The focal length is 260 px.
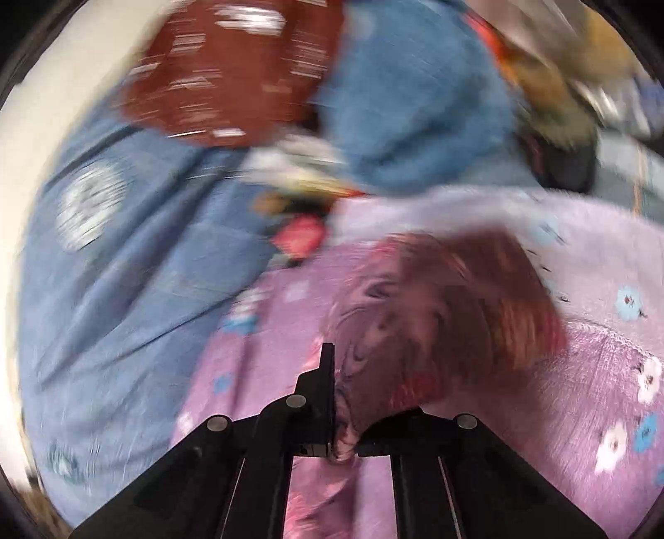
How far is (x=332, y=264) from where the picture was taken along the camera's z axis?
24.1 cm

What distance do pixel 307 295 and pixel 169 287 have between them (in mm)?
182

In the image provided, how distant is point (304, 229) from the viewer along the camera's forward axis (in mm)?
282

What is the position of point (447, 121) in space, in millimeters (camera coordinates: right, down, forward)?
(77, -113, 139)

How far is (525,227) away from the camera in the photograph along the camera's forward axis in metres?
0.138

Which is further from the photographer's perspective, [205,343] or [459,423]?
[205,343]

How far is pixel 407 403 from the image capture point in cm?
8.2

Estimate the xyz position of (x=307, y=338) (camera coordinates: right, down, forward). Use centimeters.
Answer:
(-2.6, 4.9, 22.0)

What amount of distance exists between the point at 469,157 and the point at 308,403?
18.9 centimetres

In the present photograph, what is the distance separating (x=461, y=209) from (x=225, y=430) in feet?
0.628

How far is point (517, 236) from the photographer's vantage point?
14.0cm

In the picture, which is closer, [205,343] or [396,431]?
[396,431]

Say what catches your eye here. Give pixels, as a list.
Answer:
- lilac blanket [601, 373]
- dark red bag [224, 70]

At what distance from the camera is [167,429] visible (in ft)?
0.897

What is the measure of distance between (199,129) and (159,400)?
36.4 centimetres

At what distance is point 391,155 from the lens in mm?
164

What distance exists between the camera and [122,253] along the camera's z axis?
0.228 metres

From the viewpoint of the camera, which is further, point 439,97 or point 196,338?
point 196,338
